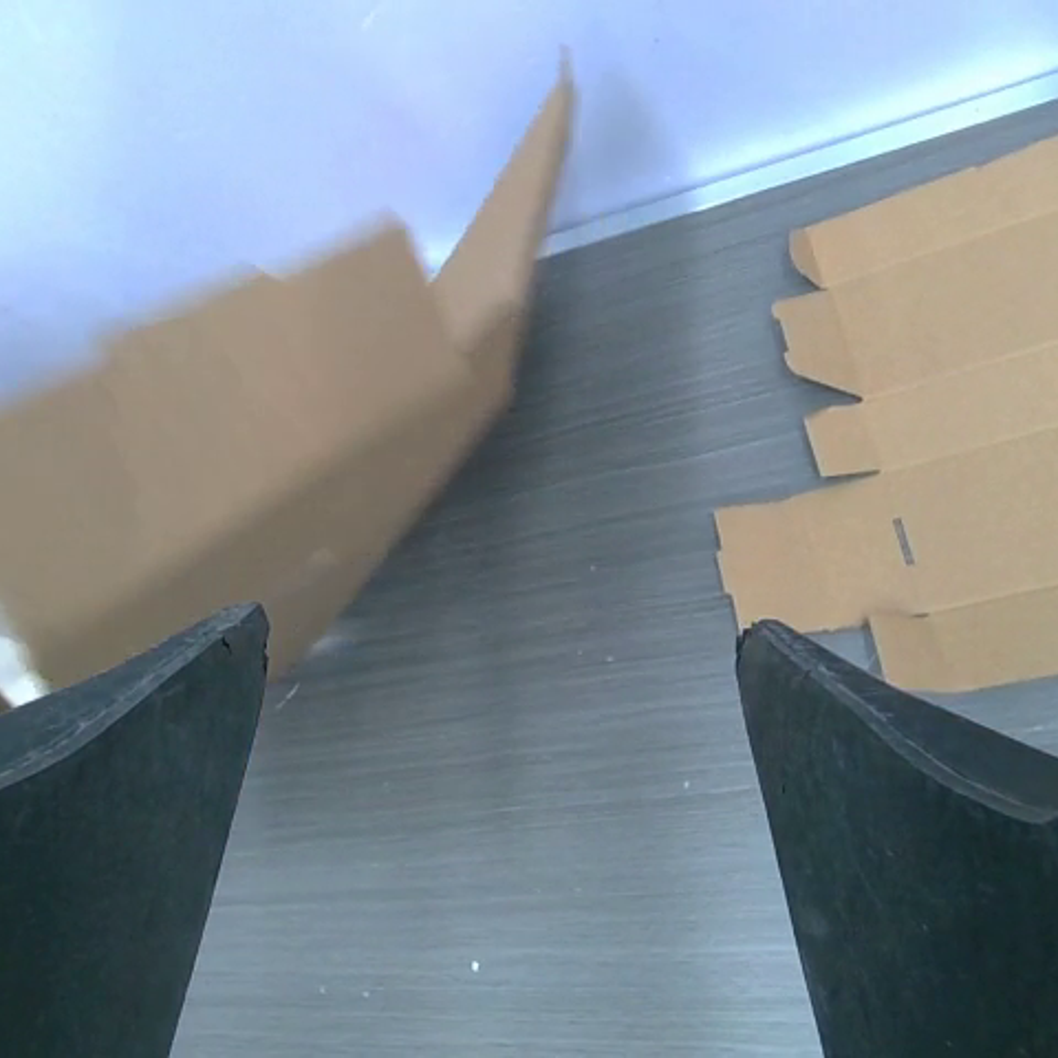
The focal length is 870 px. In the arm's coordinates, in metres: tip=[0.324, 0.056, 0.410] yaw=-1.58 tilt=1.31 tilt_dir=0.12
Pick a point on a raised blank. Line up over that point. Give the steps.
Raised blank: at (228, 483)
Spot straight below the gripper: (809, 815)
Offset right in the picture ≈ -0.181 m
Offset up in the picture ≈ 0.116 m
Picture right, in the arm's axes = (cos(yaw), sin(yaw)) = (cos(-1.58), sin(-1.58)) = (-0.009, -1.000)
Picture up, in the arm's axes = (-sin(yaw), cos(yaw)) = (1.000, -0.009)
Move = offset right × picture right + offset up × picture up = -0.181 × (-0.009, -1.000) + 0.116 × (1.000, -0.009) = (0.118, 0.180) m
Goal = tip + move = (0.324, 0.056) + (0.118, 0.180) = (0.442, 0.236) m
Length of the move = √(0.118² + 0.180²) = 0.215 m
Already lined up (within 0.02 m)? 0.215 ≥ 0.02, so no
